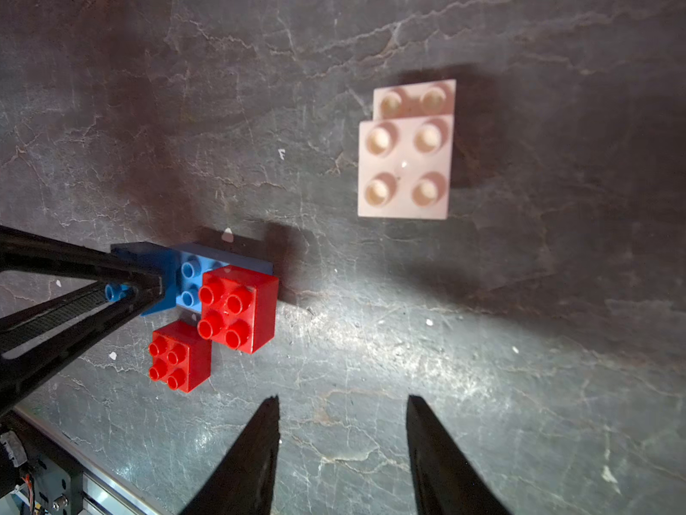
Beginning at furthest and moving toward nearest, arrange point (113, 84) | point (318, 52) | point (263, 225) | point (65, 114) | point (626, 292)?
point (65, 114)
point (113, 84)
point (263, 225)
point (318, 52)
point (626, 292)

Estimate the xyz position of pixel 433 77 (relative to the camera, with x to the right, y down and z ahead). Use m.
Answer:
(0.040, -0.074, 0.127)

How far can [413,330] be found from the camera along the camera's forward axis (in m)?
0.148

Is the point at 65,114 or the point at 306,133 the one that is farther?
the point at 65,114

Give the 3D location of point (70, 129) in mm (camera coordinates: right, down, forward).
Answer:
(-204, -89, 211)

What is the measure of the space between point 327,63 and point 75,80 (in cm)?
19.5

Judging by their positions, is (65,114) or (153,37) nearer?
(153,37)

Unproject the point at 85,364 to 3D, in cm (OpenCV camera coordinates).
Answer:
(-22.7, 8.8, 25.2)

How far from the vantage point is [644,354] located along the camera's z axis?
11.8 centimetres

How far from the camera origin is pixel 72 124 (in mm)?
209

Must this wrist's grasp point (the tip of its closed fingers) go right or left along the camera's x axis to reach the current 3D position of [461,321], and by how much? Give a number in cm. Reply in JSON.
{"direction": "right", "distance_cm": 5.8}

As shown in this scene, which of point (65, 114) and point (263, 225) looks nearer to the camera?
point (263, 225)

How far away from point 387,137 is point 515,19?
7.5 centimetres

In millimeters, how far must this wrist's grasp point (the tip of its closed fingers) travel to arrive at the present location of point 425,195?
74

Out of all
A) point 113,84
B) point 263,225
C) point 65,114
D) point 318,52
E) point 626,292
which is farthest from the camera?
point 65,114

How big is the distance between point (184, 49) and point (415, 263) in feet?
0.577

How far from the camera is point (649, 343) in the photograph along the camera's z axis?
11.7 centimetres

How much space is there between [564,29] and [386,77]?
0.068 m

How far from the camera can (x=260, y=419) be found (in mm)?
82

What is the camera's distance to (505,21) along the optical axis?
0.115 meters

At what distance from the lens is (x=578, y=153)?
114 mm

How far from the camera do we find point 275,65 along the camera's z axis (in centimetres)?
15.0

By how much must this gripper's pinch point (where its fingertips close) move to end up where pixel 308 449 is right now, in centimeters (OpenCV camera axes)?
(-2.1, 6.3, 8.8)

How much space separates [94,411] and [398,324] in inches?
11.50

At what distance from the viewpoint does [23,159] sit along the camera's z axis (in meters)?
0.236

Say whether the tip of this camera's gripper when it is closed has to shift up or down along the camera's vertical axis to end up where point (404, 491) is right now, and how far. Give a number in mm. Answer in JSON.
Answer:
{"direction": "down", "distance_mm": 74}

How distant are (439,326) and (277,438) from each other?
0.088 m
